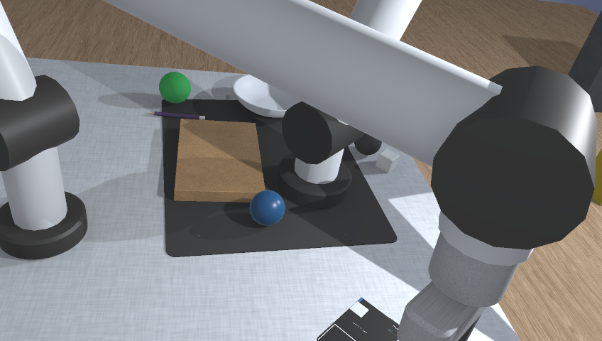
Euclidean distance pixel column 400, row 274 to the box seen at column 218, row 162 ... 368mm.
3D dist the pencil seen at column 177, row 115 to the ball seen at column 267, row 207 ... 365mm.
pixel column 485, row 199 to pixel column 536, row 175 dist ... 33mm.
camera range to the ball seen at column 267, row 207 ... 743mm.
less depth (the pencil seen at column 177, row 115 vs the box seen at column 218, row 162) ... The box.
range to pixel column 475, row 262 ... 336mm.
